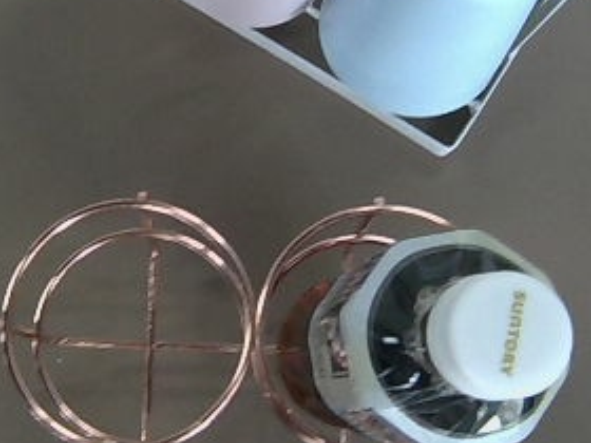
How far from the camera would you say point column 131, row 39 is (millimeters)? 484 mm
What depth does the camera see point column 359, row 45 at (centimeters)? 38.3 cm
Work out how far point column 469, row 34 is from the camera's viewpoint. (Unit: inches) 14.1 in
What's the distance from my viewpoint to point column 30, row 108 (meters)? 0.477 m
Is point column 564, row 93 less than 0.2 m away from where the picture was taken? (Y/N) N
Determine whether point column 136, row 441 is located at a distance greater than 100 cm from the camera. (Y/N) N
